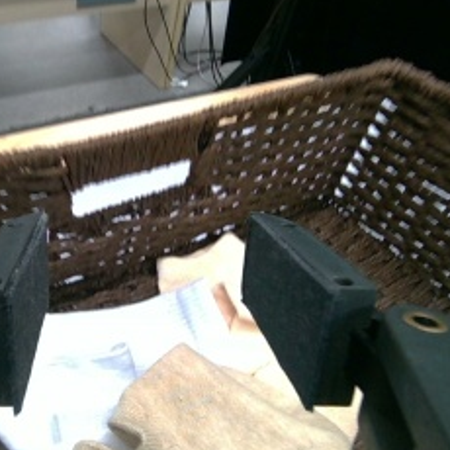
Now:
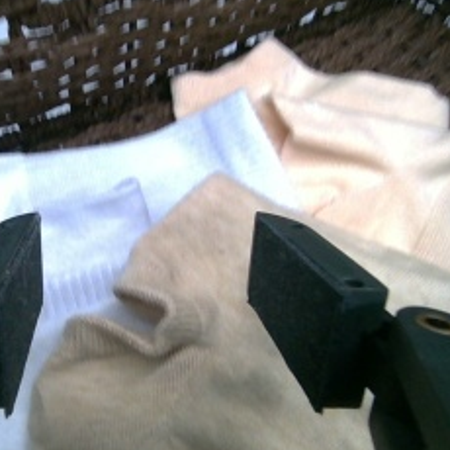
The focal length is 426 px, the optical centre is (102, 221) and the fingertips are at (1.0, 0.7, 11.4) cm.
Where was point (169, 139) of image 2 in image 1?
[153, 308]
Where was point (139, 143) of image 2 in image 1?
[132, 309]
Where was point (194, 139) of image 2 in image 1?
[171, 309]
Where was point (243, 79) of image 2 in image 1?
[209, 263]
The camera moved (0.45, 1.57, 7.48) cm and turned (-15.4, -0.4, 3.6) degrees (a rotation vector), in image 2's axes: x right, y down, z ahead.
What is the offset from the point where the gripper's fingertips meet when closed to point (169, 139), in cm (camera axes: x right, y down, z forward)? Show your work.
Same point in image 1: (153, 308)
Lens distortion: small
Corrected for the turn = (153, 308) rotated by (15.4, 0.4, -3.6) degrees = (157, 189)
Disparity in y = 189 − 139 = 50 px
Pixels from centre = 189 − 221 = -32 px
Depth = (focal length × move down − pixels from centre × move ahead) ÷ disparity = (426 × 1.57 − (-32) × 7.48) ÷ 50 = (668.82 − (-239.36)) ÷ 50 = 908.18 ÷ 50 = 18.2 cm
Right of the camera = (x − centre x) × depth ÷ focal length = (169 − 102) × 18.2 ÷ 426 = 2.9 cm
Down from the camera = (y − centre y) × depth ÷ focal length = (139 − 221) × 18.2 ÷ 426 = -3.5 cm
Offset = (right, down, depth) − fingertips = (2.9, -3.5, 18.2) − (1.0, 0.7, 11.4) = (1.9, -4.2, 6.8) cm
Would the fingertips close on that exact spot? no
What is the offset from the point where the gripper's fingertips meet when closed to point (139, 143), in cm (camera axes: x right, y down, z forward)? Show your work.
Same point in image 1: (132, 309)
Lens distortion: small
Corrected for the turn = (132, 309) rotated by (15.4, 0.4, -3.6) degrees = (136, 191)
Disparity in y = 191 − 143 = 48 px
Pixels from centre = 191 − 221 = -30 px
Depth = (focal length × move down − pixels from centre × move ahead) ÷ disparity = (426 × 1.57 − (-30) × 7.48) ÷ 48 = (668.82 − (-224.4)) ÷ 48 = 893.22 ÷ 48 = 18.6 cm
Right of the camera = (x − centre x) × depth ÷ focal length = (139 − 102) × 18.6 ÷ 426 = 1.6 cm
Down from the camera = (y − centre y) × depth ÷ focal length = (143 − 221) × 18.6 ÷ 426 = -3.4 cm
Offset = (right, down, depth) − fingertips = (1.6, -3.4, 18.6) − (1.0, 0.7, 11.4) = (0.6, -4.1, 7.2) cm
Would the fingertips close on that exact spot? no
